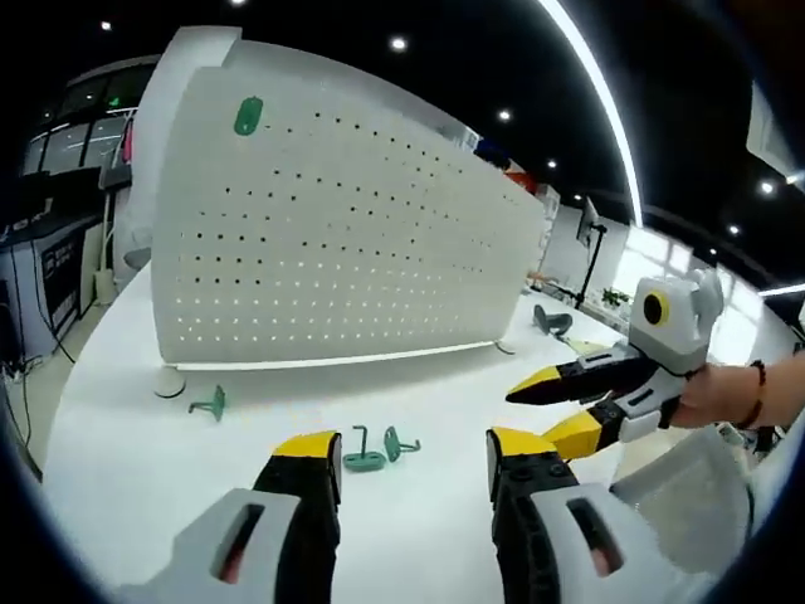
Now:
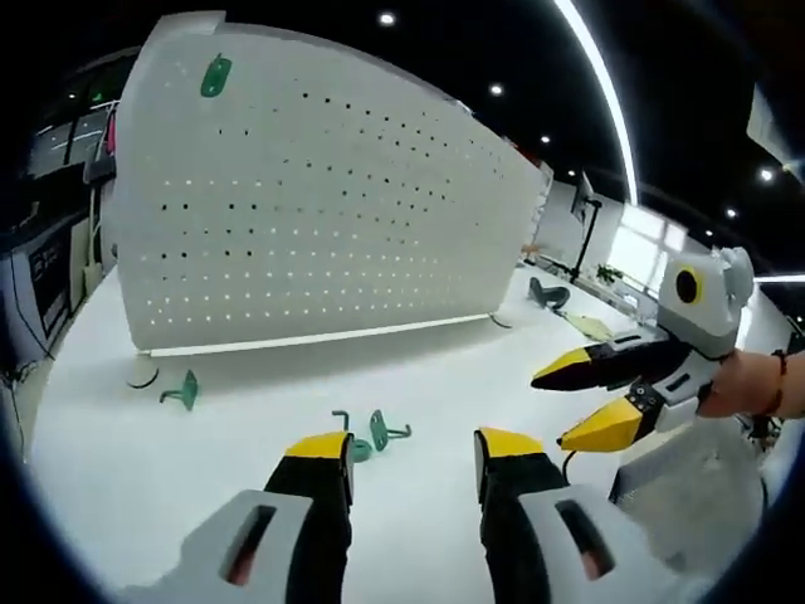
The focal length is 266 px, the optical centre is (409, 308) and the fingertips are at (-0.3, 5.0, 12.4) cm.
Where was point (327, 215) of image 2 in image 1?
[345, 249]
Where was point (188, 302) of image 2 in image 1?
[217, 323]
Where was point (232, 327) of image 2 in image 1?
[257, 348]
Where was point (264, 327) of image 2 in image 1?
[287, 349]
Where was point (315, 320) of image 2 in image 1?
[334, 344]
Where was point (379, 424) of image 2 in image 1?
[392, 439]
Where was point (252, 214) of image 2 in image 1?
[275, 246]
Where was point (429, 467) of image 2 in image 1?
[436, 477]
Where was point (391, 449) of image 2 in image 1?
[403, 461]
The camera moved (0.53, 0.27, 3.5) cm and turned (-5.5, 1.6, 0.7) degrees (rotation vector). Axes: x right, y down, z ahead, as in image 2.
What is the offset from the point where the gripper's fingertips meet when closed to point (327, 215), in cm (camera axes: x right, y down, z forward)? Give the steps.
Match in image 1: (345, 249)
Lens distortion: small
Without the rotation = (345, 249) rotated by (5.5, -1.6, -0.7) degrees = (334, 222)
Parallax in x = 334 - 327 = 7 px, too small to triangulate
Depth by eye ≈ 28.5 cm
Right of the camera ≈ -9.4 cm
Down from the camera ≈ -10.7 cm
From the fingertips = (right, down, depth) - fingertips = (-9.4, -10.7, 28.5) - (-0.3, 5.0, 12.4) = (-9.1, -15.7, 16.1) cm
Between the fingers? no
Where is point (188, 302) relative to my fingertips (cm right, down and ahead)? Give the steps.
Match in image 1: (217, 323)
Lens distortion: too large to triangulate
Depth by eye ≈ 22.2 cm
Right of the camera ≈ -24.8 cm
Down from the camera ≈ -0.6 cm
From the fingertips = (right, down, depth) - fingertips = (-24.8, -0.6, 22.2) - (-0.3, 5.0, 12.4) = (-24.5, -5.6, 9.8) cm
Between the fingers? no
